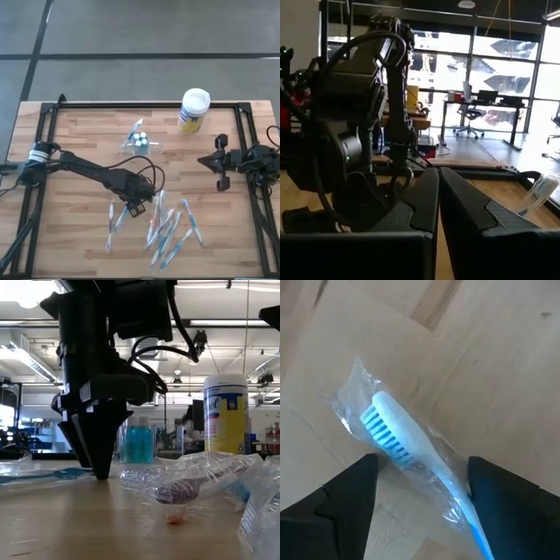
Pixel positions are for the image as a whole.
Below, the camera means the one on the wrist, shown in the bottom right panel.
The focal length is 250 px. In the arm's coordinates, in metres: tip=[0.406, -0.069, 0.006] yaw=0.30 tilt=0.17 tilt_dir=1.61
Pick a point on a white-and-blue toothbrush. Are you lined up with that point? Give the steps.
White-and-blue toothbrush: at (401, 439)
Where the gripper would land: (422, 466)
Error right in the image ≈ -0.010 m
Error up in the image ≈ 0.016 m
Image right, in the arm's axes = (cos(yaw), sin(yaw)) = (cos(0.30), sin(0.30)) = (0.955, 0.296)
Image up, in the arm's axes = (-sin(yaw), cos(yaw)) = (-0.296, 0.955)
Move = error right * image right + error up * image up = -0.010 * (0.955, 0.296) + 0.016 * (-0.296, 0.955) = (-0.014, 0.012) m
Target = tip + move = (0.406, -0.069) + (-0.014, 0.012) = (0.392, -0.057) m
Length of the move = sqrt((-0.014)^2 + 0.012^2) = 0.018 m
Lined up (within 0.02 m)? 0.018 < 0.02, so yes
